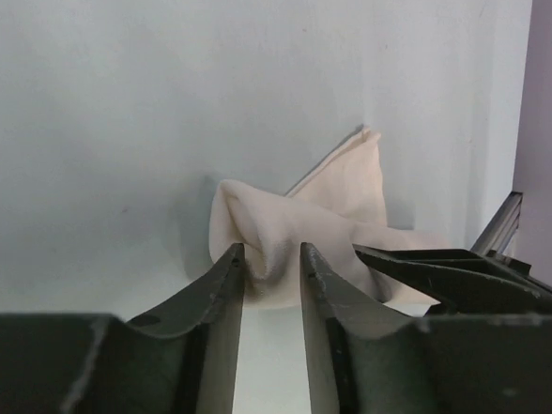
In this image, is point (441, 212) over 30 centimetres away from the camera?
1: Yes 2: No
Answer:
1
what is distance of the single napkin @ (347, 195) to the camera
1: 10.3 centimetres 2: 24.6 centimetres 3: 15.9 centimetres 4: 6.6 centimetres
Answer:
2
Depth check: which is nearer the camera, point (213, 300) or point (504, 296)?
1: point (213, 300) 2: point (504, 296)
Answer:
1
